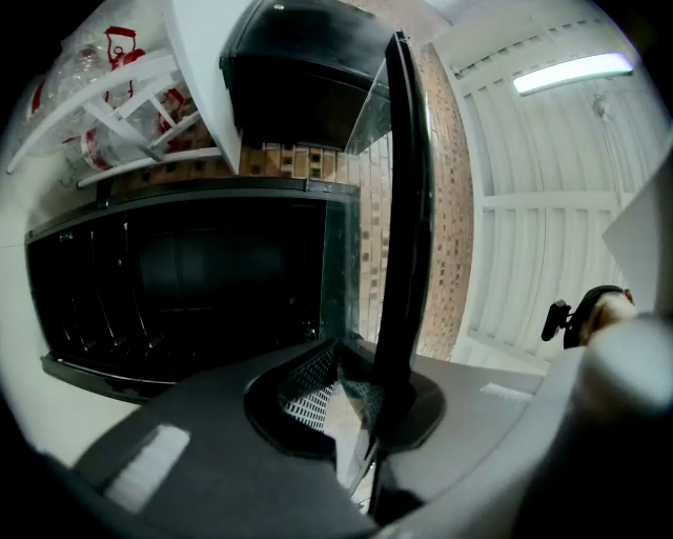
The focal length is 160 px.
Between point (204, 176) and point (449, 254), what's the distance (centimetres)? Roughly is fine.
Estimated: 142 centimetres.
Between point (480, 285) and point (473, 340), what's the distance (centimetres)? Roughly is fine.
Estimated: 61 centimetres.
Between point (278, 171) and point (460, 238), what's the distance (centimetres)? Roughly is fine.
Estimated: 127 centimetres.
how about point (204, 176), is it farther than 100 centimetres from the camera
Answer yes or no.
No
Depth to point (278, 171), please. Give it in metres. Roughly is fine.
The camera is 0.53 metres from point (278, 171).
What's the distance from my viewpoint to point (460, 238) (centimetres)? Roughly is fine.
It's about 103 centimetres away.
